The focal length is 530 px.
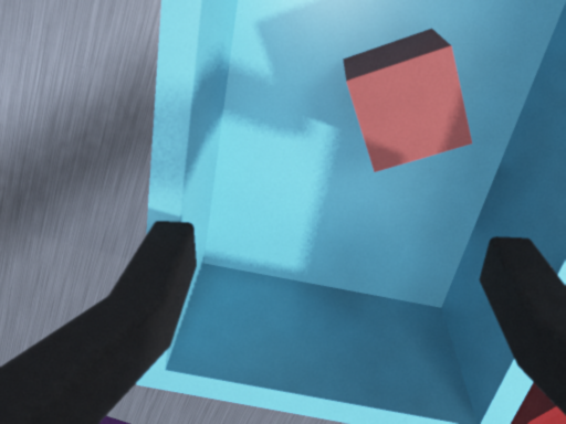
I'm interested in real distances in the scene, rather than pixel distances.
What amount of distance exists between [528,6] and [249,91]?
8.4cm

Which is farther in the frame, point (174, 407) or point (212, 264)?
point (174, 407)

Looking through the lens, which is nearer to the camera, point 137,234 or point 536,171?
point 536,171

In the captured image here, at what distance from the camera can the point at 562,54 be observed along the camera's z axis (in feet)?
0.475

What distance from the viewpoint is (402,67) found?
0.134m

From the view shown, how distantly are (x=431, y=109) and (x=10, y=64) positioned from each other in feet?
0.433

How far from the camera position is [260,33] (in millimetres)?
158

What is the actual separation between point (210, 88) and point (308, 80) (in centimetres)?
4.0

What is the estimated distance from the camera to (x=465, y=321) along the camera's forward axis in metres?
0.175

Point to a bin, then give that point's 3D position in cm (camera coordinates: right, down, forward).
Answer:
(342,239), at (2.1, 1.0, 18.9)

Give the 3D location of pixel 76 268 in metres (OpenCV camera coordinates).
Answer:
(-0.080, 0.022, 0.207)

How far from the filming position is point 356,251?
0.627 ft

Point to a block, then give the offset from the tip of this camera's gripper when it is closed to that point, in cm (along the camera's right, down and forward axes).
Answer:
(408, 99), offset (1.9, -3.9, 1.0)

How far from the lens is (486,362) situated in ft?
0.507

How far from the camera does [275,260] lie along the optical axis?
195 millimetres

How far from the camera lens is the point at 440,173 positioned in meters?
0.175

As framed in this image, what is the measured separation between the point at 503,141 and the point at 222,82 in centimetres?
9.0

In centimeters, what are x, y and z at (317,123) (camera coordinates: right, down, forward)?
(1.1, -2.8, 17.0)

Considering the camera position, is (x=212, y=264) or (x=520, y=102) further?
(x=212, y=264)
